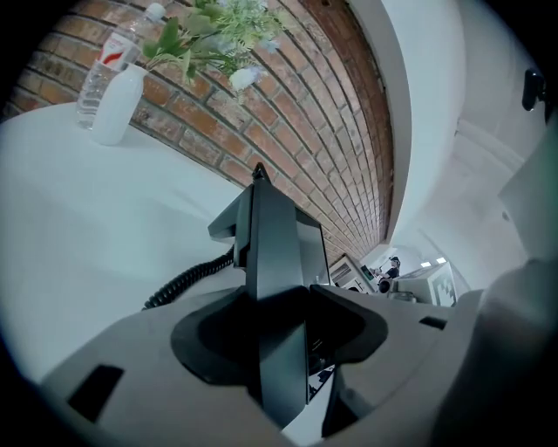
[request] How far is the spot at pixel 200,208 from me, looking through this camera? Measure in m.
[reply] 0.205 m.
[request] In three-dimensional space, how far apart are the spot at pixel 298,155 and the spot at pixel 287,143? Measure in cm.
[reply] 6.4 cm.
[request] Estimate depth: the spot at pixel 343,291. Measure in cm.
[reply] 9.1 cm.
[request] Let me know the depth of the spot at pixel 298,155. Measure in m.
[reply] 0.424 m.
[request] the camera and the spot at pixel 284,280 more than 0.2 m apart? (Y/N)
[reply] N.
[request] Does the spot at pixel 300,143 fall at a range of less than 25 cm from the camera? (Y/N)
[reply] N.
